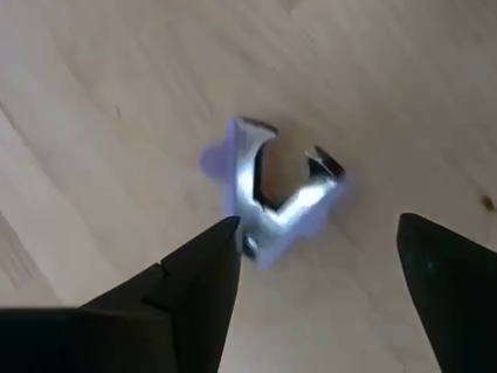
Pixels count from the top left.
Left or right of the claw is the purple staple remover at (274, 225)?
Looks like left.

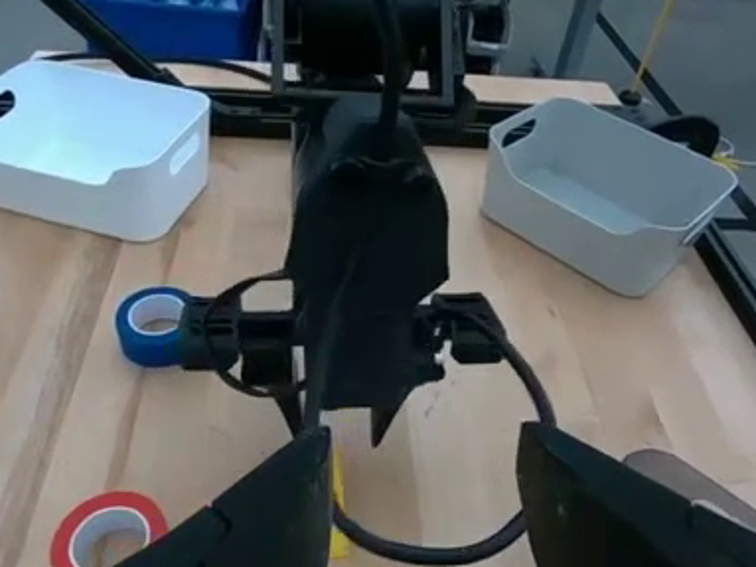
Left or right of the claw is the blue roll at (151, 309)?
Looks like left.

